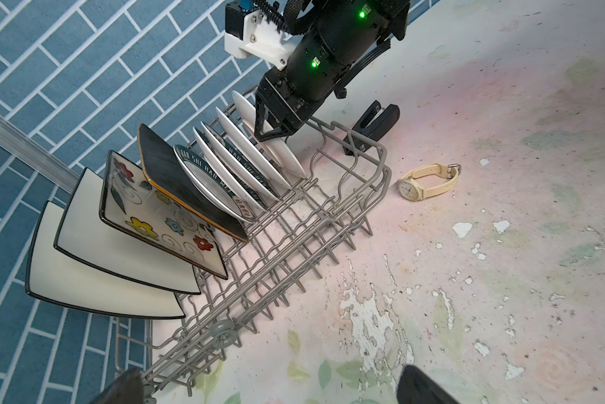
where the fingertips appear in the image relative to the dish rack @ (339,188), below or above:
below
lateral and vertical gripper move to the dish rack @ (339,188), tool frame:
0.111 meters right, 0.057 meters down
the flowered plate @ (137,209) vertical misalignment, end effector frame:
0.067 meters down
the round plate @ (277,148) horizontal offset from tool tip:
0.010 meters right
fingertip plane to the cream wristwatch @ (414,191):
0.263 meters
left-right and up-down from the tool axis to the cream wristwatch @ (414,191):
0.191 meters right, 0.035 meters down
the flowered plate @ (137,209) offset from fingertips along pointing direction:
0.280 meters
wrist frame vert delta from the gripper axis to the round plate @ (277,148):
0.004 meters up
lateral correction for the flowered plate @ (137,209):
left
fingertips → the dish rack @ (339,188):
0.357 meters
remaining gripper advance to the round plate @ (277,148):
0.328 meters
